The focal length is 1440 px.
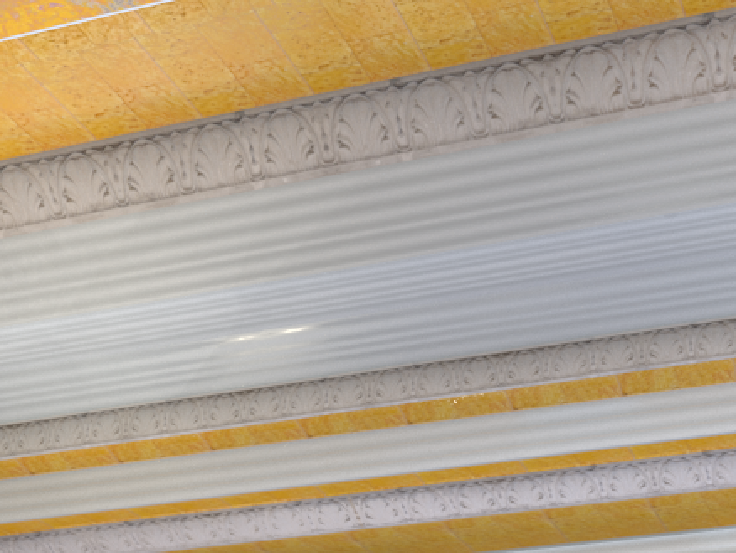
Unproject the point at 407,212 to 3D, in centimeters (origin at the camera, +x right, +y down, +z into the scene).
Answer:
(14, -21, 547)

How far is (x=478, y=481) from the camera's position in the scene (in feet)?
19.1

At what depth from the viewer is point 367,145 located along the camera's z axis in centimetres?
549

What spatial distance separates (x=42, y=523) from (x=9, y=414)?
479mm

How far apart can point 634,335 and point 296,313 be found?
1.31 meters

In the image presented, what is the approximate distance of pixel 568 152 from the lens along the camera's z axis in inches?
206

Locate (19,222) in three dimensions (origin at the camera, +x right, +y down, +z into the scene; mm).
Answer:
(-1315, -165, 6016)

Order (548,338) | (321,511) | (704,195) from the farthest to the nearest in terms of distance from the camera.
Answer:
1. (321,511)
2. (548,338)
3. (704,195)

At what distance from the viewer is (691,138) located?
16.7 feet

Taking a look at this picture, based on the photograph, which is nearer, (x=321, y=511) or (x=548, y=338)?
(x=548, y=338)

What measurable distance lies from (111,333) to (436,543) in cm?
157

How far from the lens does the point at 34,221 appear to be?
599 centimetres

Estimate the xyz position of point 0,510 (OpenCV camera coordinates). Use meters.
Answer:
(-1.61, 1.01, 6.51)

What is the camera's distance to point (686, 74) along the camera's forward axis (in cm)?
508

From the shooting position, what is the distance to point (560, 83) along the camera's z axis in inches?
206

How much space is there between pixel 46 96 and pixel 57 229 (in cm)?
53

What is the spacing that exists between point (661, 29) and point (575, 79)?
0.32m

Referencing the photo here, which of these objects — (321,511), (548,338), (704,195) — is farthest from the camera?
(321,511)

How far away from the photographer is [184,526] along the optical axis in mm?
6351

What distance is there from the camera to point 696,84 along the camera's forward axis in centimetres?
507

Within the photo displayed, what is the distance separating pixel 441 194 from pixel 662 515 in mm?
1584

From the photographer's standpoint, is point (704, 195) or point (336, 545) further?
point (336, 545)

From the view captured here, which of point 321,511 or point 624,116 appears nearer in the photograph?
point 624,116
